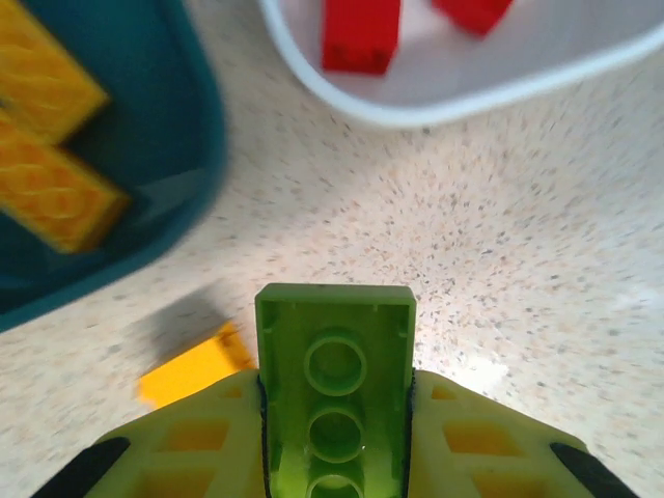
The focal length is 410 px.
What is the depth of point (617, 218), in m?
0.206
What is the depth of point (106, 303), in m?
0.198
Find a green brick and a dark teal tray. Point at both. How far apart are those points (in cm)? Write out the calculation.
Green brick: pixel (335, 342), depth ≈ 8.1 cm
Dark teal tray: pixel (156, 142), depth ≈ 19.2 cm
Gap in the image plane ≈ 10.9 cm
Depth gap = 19.2 − 8.1 = 11.1 cm
Distance = √(gap in the image plane² + depth gap²) = √(10.9² + 11.1²) = 15.6 cm
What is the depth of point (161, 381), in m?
0.170
